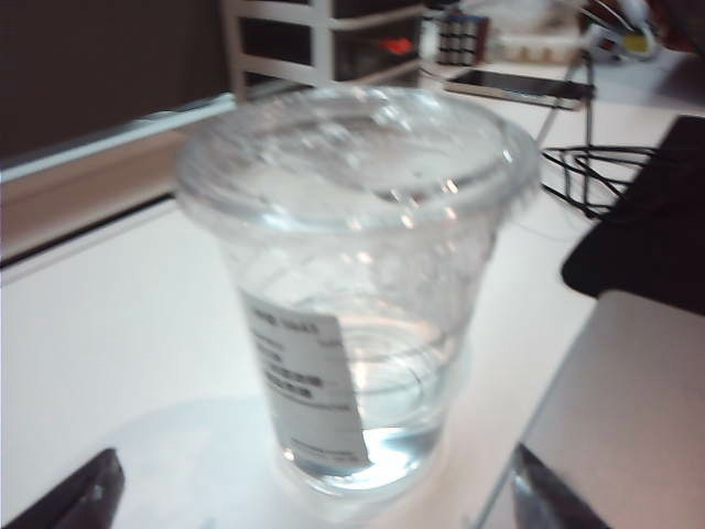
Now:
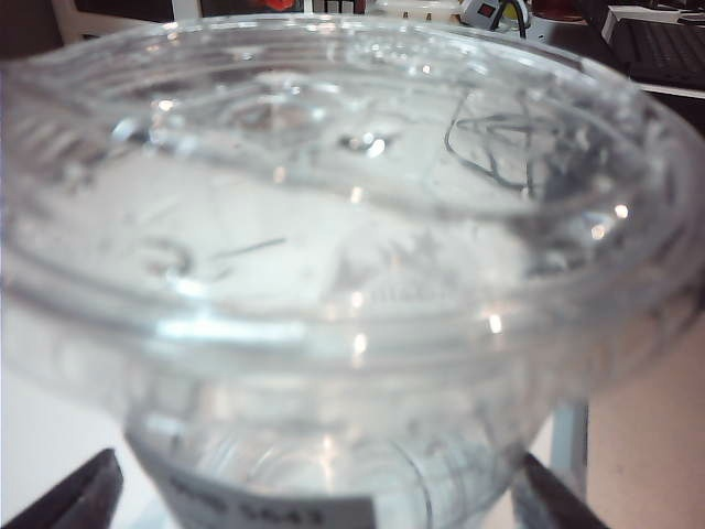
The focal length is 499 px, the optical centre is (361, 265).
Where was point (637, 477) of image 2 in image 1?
[586, 420]
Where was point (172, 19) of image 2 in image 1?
[307, 59]
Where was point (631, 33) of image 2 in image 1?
out of view
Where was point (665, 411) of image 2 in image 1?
[632, 383]
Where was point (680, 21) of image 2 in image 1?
out of view
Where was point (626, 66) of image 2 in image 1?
out of view
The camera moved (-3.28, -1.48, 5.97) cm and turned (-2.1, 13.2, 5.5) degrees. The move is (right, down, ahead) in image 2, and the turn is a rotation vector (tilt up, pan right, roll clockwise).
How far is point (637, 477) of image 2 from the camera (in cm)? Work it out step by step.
Same point in image 1: (586, 420)
Lens distortion: small
Corrected for the turn = (586, 420) rotated by (2.1, -13.2, -5.5) degrees = (469, 374)
Parallax in x = 469 − 637 = -168 px
Pixels from centre = 469 − 361 = 108 px
Depth = (focal length × move right − pixels from centre × move ahead) ÷ parallax = (499 × (-3.28) − 108 × 5.97) ÷ (-168) = (-1636.72 − 644.76) ÷ (-168) = -2281.48 ÷ (-168) = 13.6 cm
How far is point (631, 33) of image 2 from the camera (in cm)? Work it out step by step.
Same point in image 1: out of view, so can't triangulate
Depth ≈ 65.3 cm
